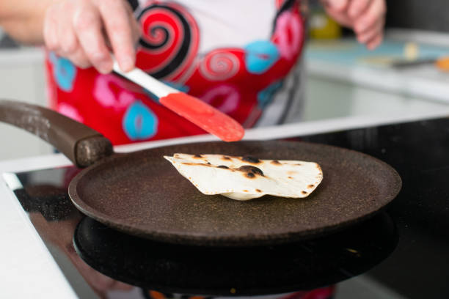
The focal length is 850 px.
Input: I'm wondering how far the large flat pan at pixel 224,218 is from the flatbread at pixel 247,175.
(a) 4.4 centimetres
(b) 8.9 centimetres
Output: (a)
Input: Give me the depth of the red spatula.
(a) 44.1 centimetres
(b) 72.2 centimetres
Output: (b)
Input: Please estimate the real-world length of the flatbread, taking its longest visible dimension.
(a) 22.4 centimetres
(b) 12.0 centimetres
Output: (b)
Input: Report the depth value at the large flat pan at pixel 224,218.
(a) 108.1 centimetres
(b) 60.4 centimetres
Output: (b)
